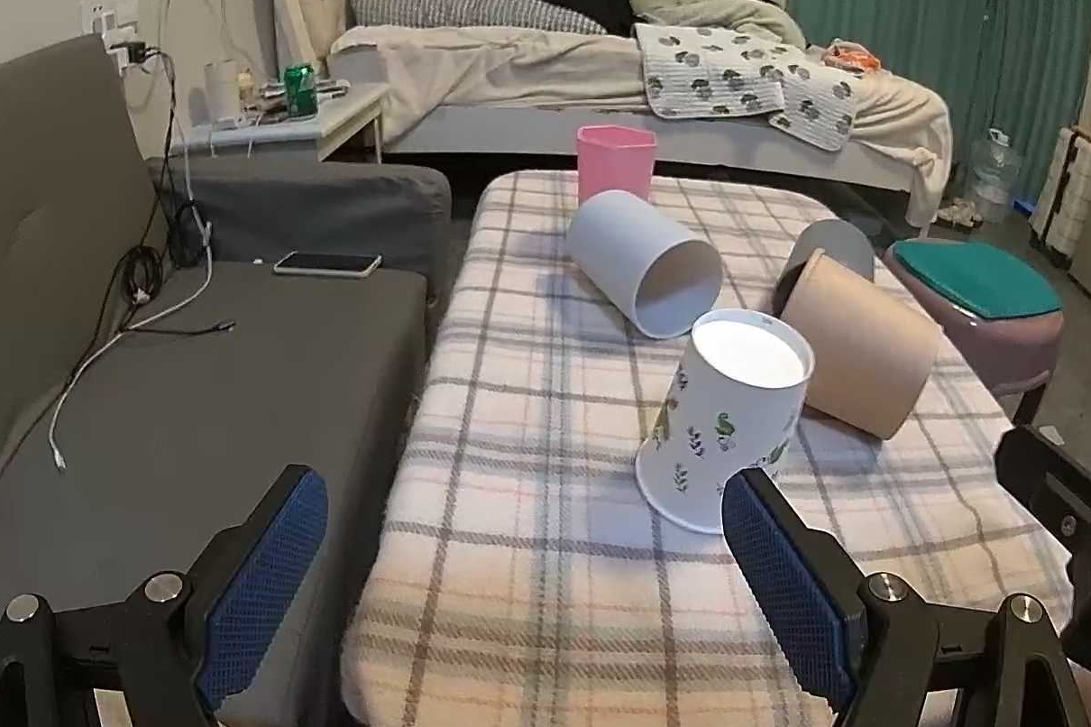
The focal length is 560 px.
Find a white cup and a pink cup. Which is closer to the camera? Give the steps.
White cup: pixel (741, 382), depth ~ 19.1 cm
Pink cup: pixel (616, 159), depth ~ 40.3 cm
Depths: 19.1 < 40.3
Answer: white cup
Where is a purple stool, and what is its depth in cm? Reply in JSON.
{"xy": [996, 358], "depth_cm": 46.4}
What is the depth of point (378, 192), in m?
0.805
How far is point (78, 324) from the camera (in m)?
0.589
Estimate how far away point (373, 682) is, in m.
0.167
